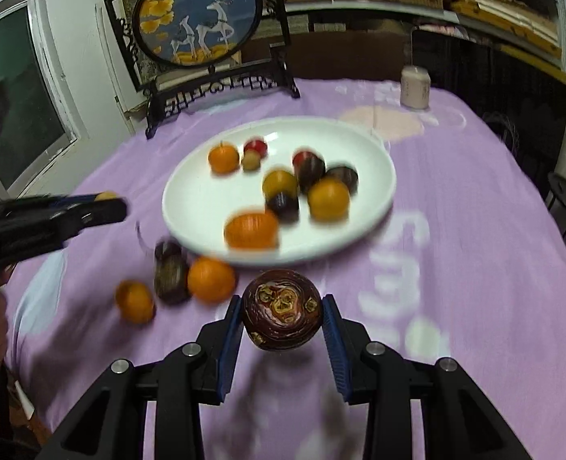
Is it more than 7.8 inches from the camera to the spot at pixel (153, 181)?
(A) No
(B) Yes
B
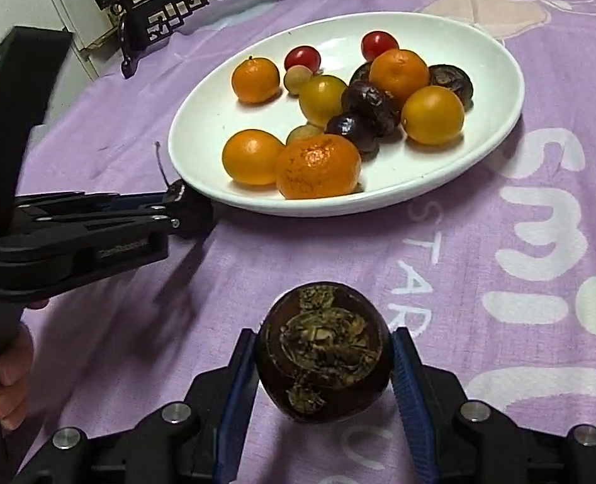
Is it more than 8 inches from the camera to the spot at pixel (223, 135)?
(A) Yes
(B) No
A
